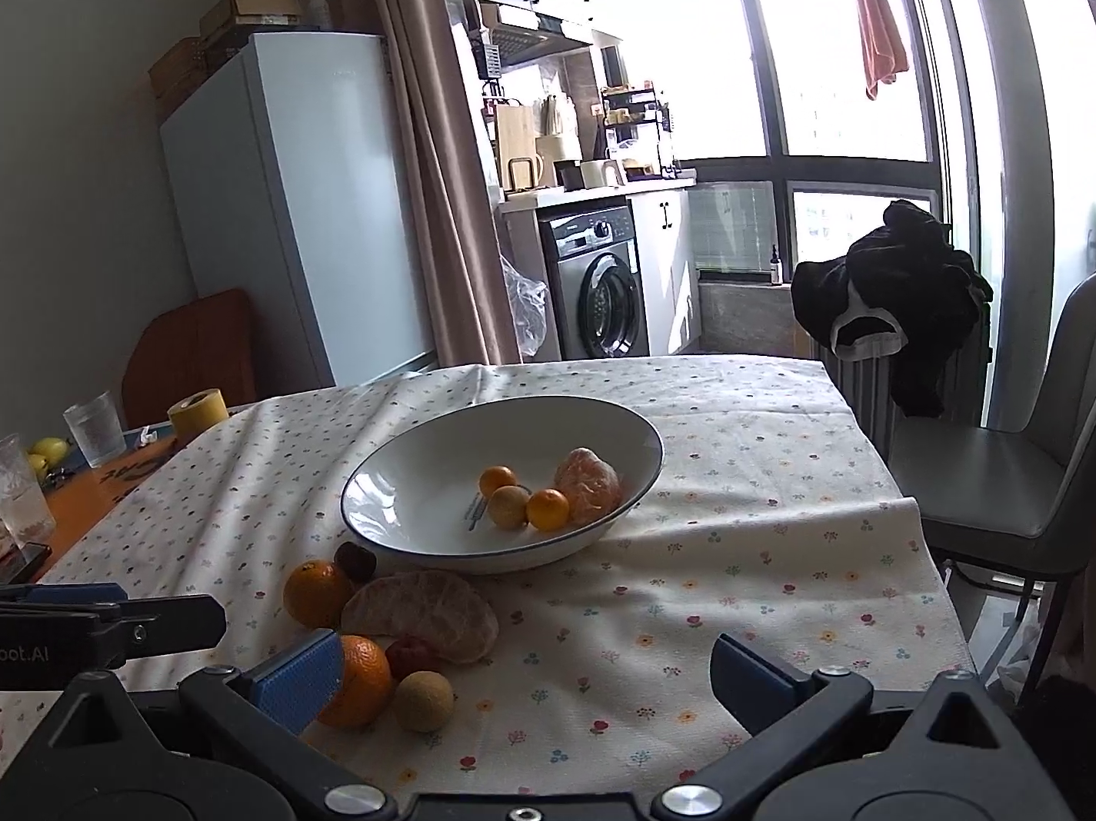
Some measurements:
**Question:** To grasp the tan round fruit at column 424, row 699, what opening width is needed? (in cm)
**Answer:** 2.6 centimetres

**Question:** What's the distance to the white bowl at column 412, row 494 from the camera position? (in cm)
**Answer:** 40.2 centimetres

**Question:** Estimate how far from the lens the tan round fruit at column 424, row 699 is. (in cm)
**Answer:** 23.4 centimetres

